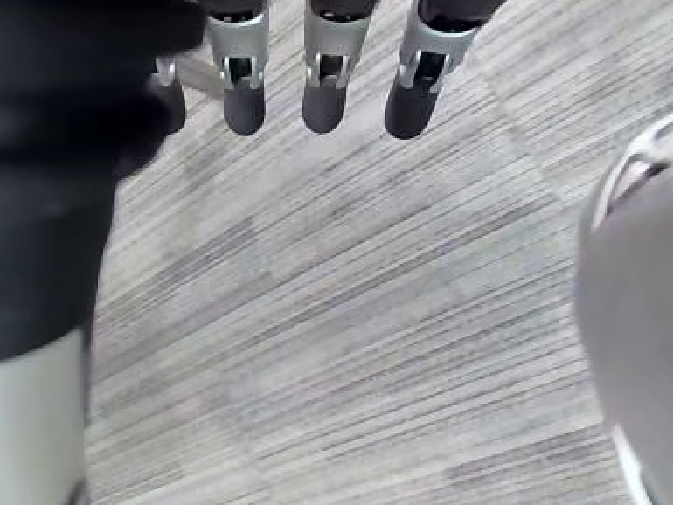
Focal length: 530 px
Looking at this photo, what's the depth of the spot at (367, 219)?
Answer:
Roughly 61.6 cm.
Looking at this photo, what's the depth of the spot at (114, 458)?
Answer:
Roughly 75.7 cm.
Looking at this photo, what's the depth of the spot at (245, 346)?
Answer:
Roughly 67.6 cm.
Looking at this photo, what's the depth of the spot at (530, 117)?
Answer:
Roughly 55.8 cm.
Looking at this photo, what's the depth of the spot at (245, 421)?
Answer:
Roughly 68.1 cm.
